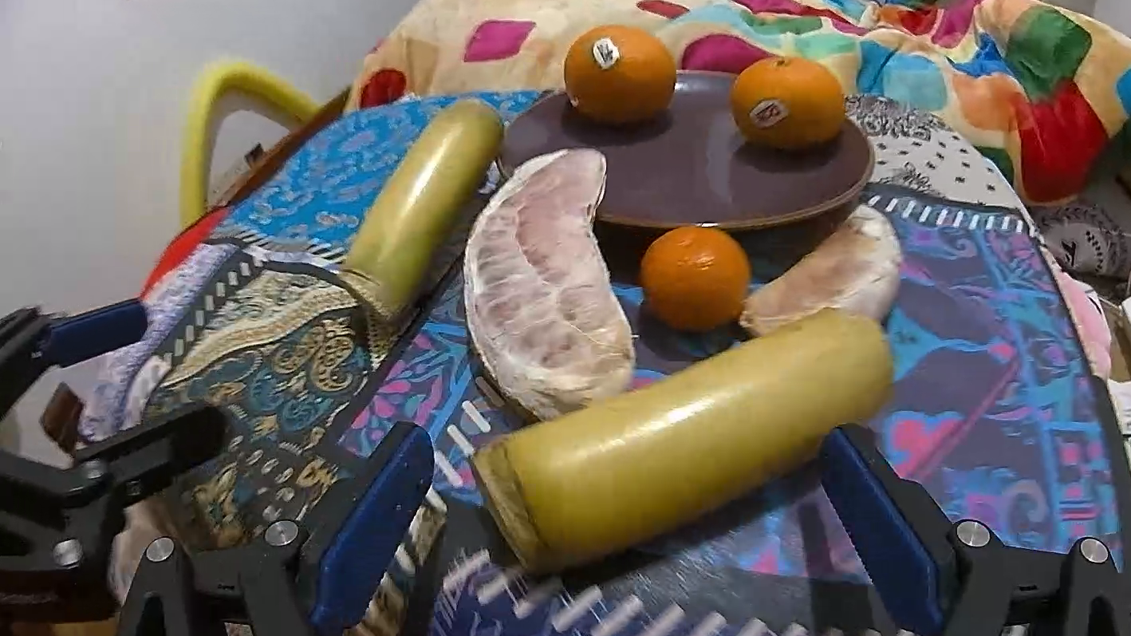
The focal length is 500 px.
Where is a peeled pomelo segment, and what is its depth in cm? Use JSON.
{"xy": [547, 321], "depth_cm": 14.3}
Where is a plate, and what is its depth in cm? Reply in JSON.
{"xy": [684, 166], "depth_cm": 24.6}
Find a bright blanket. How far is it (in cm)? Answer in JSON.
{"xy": [467, 29], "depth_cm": 59.7}
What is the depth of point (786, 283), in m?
0.171
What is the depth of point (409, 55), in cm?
62.6
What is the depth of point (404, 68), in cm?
62.6
